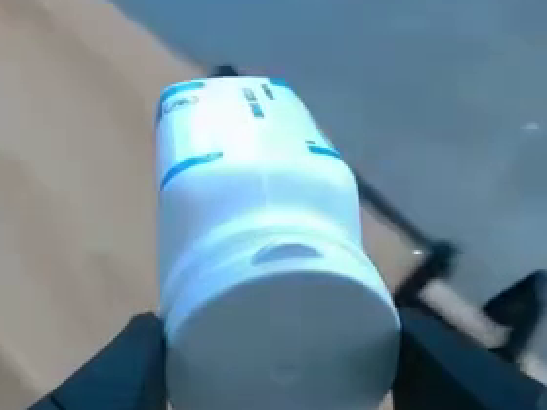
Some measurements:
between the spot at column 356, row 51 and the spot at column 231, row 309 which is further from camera Ranking the spot at column 356, row 51 and the spot at column 231, row 309 by depth, the farther comes out as the spot at column 356, row 51.
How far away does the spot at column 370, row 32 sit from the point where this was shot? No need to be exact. The range from the camera to the spot at column 370, row 32 is 1.6 m.
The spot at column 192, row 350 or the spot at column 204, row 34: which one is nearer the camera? Of the spot at column 192, row 350 and the spot at column 204, row 34, nearest the camera position is the spot at column 192, row 350.
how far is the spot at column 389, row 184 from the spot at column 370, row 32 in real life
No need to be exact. From the spot at column 370, row 32 to the spot at column 389, row 184 it is 0.4 m.
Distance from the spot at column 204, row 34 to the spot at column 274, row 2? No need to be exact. Measured point to point, the spot at column 274, row 2 and the spot at column 204, row 34 are 0.2 m apart.
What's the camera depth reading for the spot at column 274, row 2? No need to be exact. The spot at column 274, row 2 has a depth from the camera of 1.6 m.
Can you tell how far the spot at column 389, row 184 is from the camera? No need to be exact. The z-distance from the camera to the spot at column 389, row 184 is 1.5 m.
